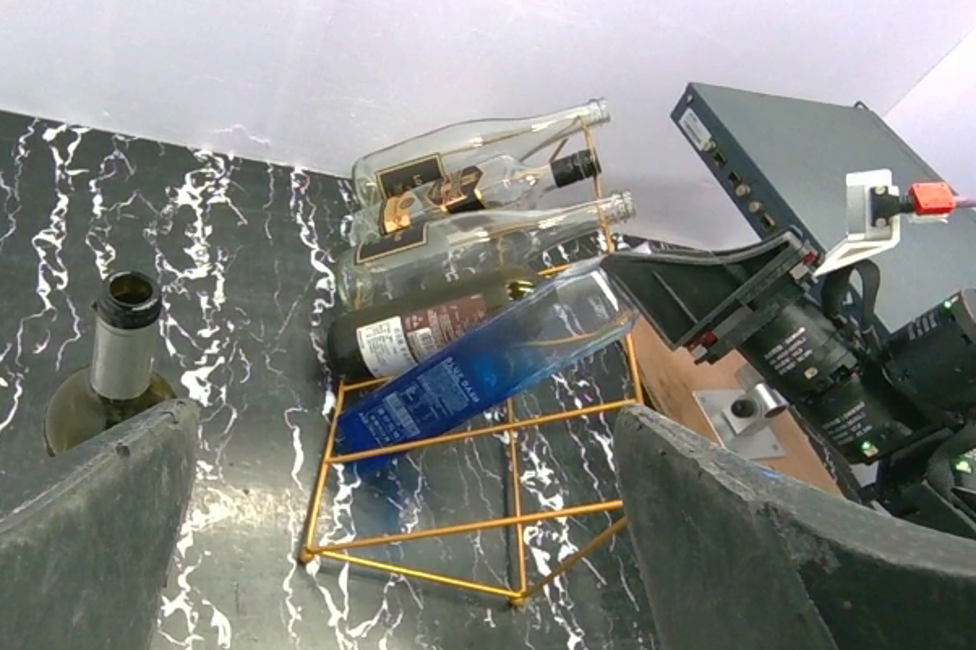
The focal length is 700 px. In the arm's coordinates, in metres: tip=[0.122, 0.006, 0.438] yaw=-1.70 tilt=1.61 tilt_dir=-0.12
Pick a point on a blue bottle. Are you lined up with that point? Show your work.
Blue bottle: at (485, 367)
Spot straight below the gripper: below the picture
Error right in the picture ~ 0.164 m
Error up in the picture ~ 0.258 m
Picture right, in the arm's axes = (cos(yaw), sin(yaw)) = (cos(-1.70), sin(-1.70)) = (-0.129, -0.992)
Picture up, in the arm's axes = (-sin(yaw), cos(yaw)) = (0.992, -0.129)
Move = error right * picture right + error up * picture up = 0.164 * (-0.129, -0.992) + 0.258 * (0.992, -0.129) = (0.235, -0.196) m
New position = tip + move = (0.122, 0.006) + (0.235, -0.196) = (0.357, -0.190) m
Length of the move = sqrt(0.235**2 + (-0.196)**2) = 0.306 m
Lined up (within 0.02 m)? 0.306 >= 0.02, so no
